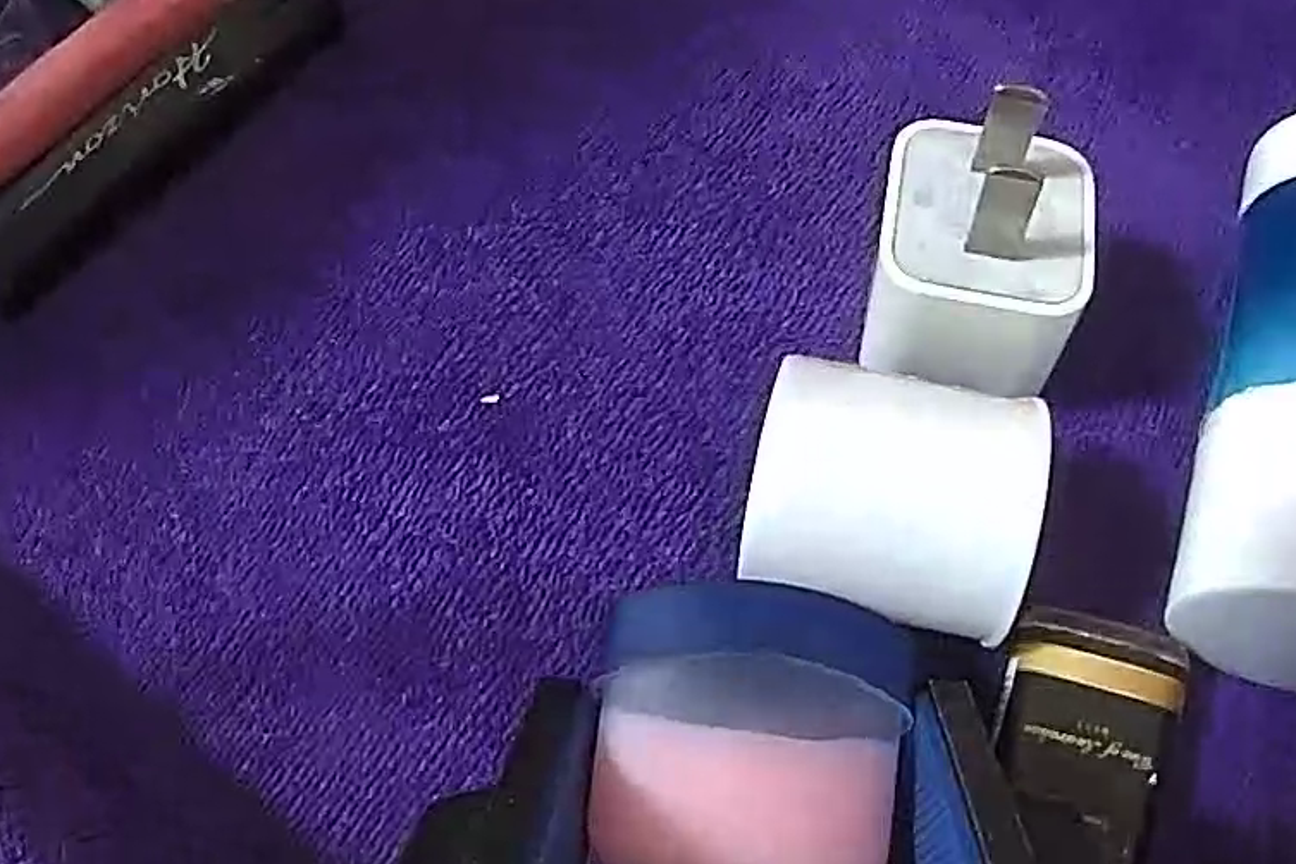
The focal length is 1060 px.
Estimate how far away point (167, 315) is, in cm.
14.9
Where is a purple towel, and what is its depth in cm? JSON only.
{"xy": [171, 579], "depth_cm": 13.2}
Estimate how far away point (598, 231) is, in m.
0.152
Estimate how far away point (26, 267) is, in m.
0.148
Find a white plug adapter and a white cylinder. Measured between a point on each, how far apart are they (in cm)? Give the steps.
White plug adapter: pixel (983, 269), depth ~ 11.9 cm
White cylinder: pixel (897, 493), depth ~ 11.0 cm
Gap across the image ~ 2.8 cm
Depth gap = 11.9 - 11.0 = 0.9 cm
Distance = sqrt(gap across the image**2 + depth gap**2) = sqrt(2.8**2 + 0.9**2) = 2.9 cm
